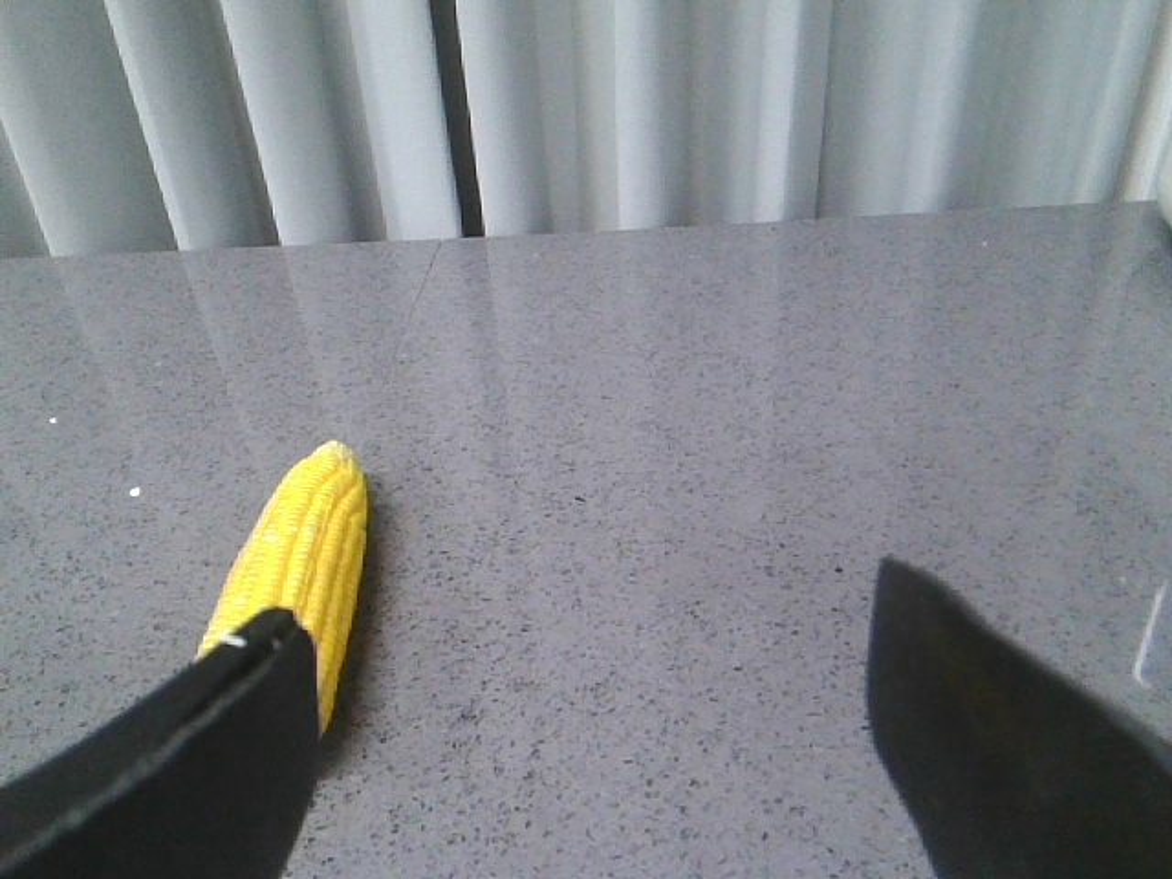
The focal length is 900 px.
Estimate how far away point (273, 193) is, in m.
0.745
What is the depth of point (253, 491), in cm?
46.5
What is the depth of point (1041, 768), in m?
0.078
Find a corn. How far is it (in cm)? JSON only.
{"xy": [299, 563], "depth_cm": 34.6}
